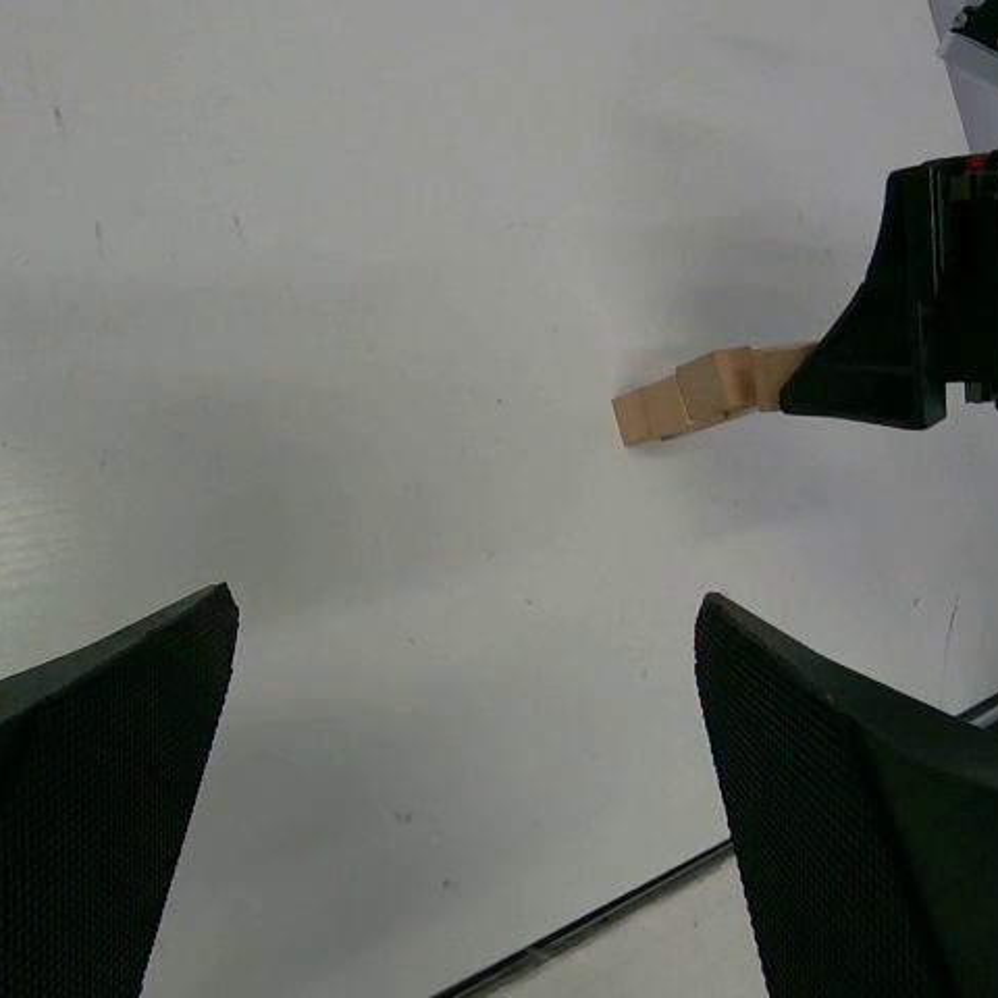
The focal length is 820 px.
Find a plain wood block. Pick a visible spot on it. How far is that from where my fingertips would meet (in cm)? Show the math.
Where the fingertips would meet: at (459, 601), depth ≈ 14.9 cm
Plain wood block: at (718, 379), depth ≈ 42.2 cm
Ahead = object depth - fingertip depth = 42.2 - 14.9 = 27.3 cm
Right of the fingertips ≈ 12.3 cm
Down from the fingertips ≈ -8.2 cm
Total distance = sqrt(ahead^2 + right^2 + down^2) = sqrt(27.3^2 + 12.3^2 + (-8.2)^2) = 31.0 cm
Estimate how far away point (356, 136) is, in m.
0.439
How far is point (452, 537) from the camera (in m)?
0.427
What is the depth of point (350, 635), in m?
0.391
